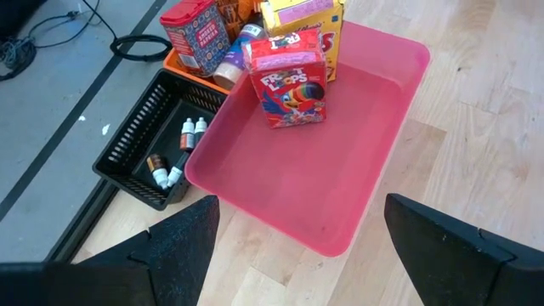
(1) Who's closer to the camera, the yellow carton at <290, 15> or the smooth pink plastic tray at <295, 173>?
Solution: yellow carton
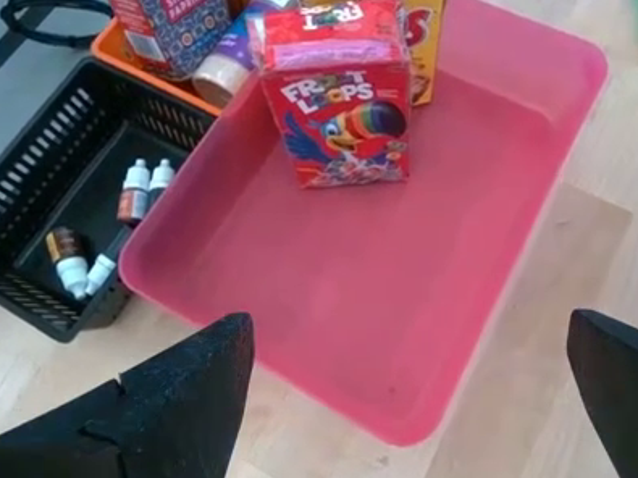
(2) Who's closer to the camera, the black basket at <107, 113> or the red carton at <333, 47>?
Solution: red carton
